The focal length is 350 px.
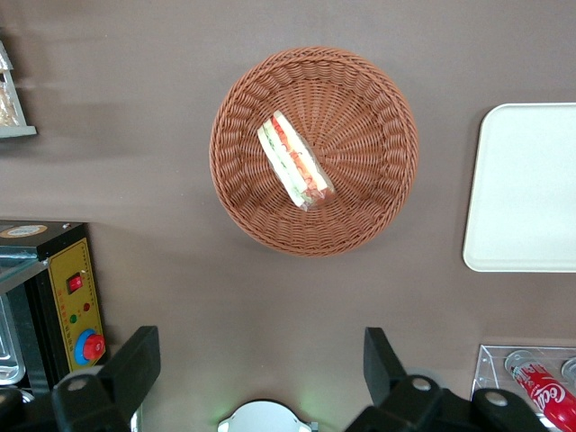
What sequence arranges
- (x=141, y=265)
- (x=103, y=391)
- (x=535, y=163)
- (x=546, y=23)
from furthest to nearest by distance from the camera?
(x=141, y=265), (x=535, y=163), (x=546, y=23), (x=103, y=391)

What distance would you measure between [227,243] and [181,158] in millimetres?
158

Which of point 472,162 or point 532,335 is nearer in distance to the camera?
point 472,162

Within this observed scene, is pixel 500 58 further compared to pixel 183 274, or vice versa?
pixel 183 274

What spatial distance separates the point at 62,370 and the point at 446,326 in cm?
64.3

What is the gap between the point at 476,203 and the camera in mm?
551

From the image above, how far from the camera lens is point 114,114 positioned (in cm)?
54.1

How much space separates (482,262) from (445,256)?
2.46 inches

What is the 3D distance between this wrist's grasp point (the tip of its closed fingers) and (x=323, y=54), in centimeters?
39.6

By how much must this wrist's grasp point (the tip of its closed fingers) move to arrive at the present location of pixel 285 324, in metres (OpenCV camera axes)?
(0.004, 0.137, 0.473)

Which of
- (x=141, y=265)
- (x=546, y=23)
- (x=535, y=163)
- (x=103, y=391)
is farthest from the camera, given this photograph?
(x=141, y=265)

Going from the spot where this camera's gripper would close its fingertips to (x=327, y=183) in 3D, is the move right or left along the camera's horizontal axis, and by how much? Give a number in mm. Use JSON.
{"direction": "right", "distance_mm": 58}

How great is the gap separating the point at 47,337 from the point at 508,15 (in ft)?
2.64

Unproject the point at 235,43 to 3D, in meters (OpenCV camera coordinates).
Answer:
(-0.080, -0.256, 0.503)

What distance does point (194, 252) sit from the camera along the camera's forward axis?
604mm

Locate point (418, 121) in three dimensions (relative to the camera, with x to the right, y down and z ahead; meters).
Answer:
(0.191, -0.149, 0.522)

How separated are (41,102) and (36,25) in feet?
0.35

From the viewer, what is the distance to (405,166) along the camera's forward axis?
49.3 centimetres

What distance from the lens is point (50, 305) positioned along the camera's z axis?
513 mm

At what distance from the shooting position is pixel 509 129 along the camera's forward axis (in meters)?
0.52

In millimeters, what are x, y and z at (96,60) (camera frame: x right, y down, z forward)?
(-290, -239, 519)

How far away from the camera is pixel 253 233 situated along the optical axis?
533mm

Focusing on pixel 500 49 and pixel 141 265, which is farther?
pixel 141 265

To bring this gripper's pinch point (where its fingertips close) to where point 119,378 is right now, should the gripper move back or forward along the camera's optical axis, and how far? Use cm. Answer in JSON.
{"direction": "back", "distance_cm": 4.9}

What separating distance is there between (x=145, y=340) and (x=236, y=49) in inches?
18.67

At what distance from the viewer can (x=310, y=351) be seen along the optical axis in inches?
25.65

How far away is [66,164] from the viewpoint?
56.8 cm
